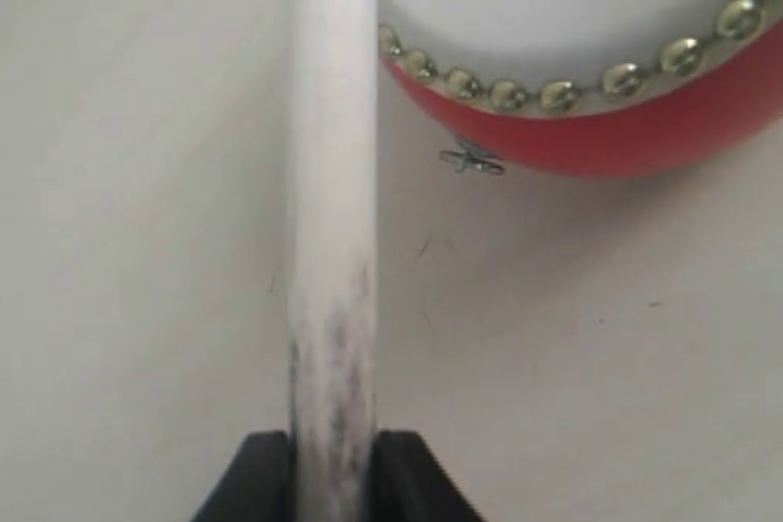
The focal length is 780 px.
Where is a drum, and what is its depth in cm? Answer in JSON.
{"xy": [613, 134], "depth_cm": 18.1}
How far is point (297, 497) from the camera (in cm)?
10.7
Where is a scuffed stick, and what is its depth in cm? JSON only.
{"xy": [331, 175], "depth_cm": 10.5}
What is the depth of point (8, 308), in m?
0.419
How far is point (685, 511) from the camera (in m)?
0.247
